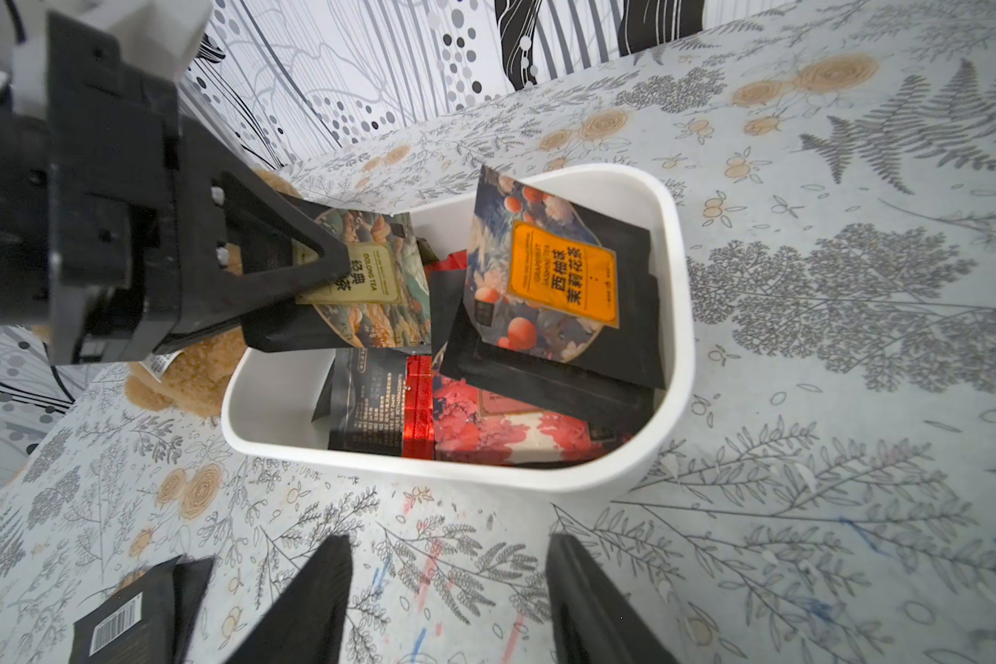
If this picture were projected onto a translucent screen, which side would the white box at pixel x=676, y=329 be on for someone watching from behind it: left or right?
left
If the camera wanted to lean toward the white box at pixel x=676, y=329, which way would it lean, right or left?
right
